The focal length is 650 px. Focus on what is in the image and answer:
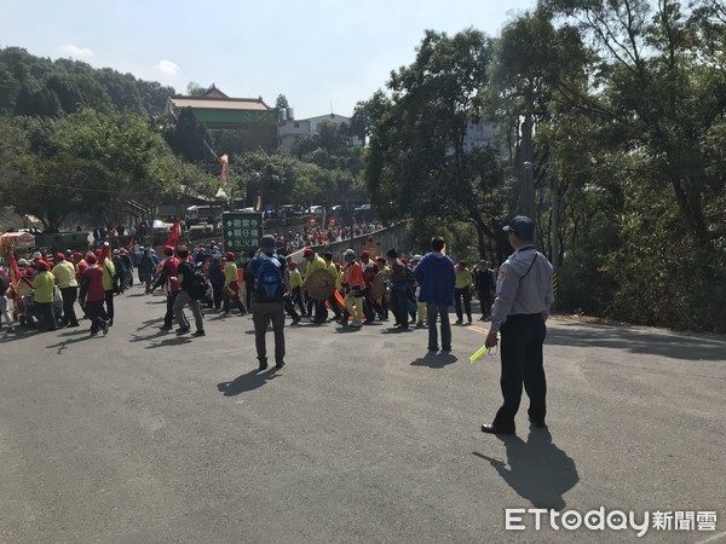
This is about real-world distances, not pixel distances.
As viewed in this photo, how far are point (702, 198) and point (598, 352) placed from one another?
11775mm

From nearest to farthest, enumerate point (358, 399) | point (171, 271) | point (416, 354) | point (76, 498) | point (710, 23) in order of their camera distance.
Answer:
point (76, 498), point (358, 399), point (416, 354), point (171, 271), point (710, 23)

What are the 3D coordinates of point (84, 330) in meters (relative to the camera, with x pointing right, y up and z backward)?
(-6.46, -1.36, -15.09)

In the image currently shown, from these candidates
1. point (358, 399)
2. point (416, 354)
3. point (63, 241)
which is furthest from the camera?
point (63, 241)

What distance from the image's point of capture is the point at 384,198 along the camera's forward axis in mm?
39531

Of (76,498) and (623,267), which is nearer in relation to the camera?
(76,498)

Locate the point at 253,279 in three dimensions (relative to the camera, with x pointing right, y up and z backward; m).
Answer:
(-1.56, -0.11, -9.27)

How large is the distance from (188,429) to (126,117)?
201 feet

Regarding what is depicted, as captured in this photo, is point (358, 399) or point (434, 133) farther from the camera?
point (434, 133)

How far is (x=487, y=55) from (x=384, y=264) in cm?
2217

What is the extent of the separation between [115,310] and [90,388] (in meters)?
12.0

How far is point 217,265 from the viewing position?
18328 millimetres

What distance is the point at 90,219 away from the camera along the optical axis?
2547 inches

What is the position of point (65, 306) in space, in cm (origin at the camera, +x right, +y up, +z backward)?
(-705, -82, -1545)

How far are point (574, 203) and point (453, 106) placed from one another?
11.2 m

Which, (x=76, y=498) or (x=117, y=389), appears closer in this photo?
(x=76, y=498)

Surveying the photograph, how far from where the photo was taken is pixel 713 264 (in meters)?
18.2

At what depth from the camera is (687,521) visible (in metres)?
3.97

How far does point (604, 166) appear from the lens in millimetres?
20531

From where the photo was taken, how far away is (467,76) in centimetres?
3466

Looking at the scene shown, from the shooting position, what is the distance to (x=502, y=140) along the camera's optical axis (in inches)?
1626

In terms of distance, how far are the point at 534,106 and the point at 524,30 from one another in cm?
376

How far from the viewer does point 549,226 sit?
123ft
